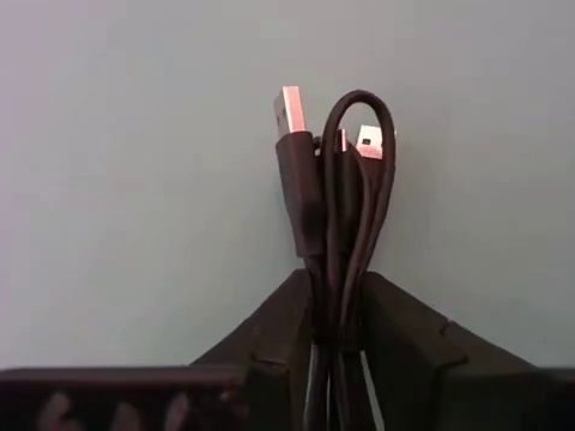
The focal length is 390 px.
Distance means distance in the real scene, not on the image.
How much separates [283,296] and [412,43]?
156 mm

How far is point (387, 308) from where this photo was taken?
0.079 metres

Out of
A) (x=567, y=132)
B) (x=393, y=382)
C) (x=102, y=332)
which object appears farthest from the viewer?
(x=567, y=132)

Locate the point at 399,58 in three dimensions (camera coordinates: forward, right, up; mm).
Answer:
(184, 54, 75)

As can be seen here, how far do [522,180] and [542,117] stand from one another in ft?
0.118

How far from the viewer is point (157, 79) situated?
0.173 m

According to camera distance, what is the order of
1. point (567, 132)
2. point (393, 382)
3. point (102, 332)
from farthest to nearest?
point (567, 132) → point (102, 332) → point (393, 382)

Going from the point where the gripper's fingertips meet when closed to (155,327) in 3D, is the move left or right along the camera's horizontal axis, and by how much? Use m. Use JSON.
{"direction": "left", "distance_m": 0.062}

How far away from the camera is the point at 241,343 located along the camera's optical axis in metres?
0.065

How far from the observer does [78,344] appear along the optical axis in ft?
0.457

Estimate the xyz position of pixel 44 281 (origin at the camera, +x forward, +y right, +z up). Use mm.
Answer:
(145, -90, -25)

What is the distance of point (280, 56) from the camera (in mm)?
180

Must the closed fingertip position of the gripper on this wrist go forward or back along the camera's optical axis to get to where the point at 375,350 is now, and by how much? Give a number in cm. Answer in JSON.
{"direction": "back", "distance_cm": 2.6}

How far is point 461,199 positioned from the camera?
16.2 cm

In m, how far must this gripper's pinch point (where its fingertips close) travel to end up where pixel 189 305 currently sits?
0.063

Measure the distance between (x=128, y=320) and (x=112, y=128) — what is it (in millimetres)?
80

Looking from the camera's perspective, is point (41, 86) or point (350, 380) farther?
point (41, 86)

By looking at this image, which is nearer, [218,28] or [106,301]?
[106,301]

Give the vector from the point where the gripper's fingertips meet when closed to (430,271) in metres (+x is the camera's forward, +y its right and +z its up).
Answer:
(0.042, 0.043, -0.002)

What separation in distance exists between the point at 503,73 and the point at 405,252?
10.6 centimetres

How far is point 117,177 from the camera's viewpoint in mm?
158

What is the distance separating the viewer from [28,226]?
151 millimetres

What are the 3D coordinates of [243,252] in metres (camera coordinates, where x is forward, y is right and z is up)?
(0.151, -0.017, -0.014)

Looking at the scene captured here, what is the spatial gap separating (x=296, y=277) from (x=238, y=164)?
7.7cm

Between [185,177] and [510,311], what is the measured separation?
14.0 centimetres

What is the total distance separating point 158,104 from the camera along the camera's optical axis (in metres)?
0.169

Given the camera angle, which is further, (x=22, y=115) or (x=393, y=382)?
(x=22, y=115)
